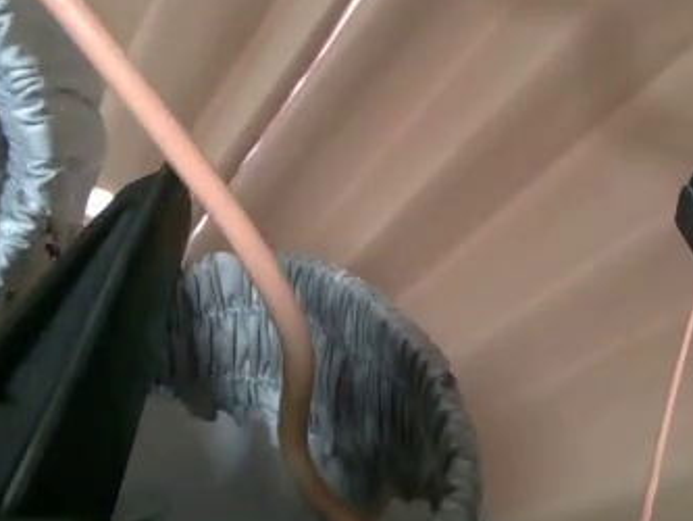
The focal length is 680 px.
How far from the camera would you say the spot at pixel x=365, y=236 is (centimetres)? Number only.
80.9
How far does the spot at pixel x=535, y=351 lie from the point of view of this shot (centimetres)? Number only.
73.5
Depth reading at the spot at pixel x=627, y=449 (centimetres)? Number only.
72.9
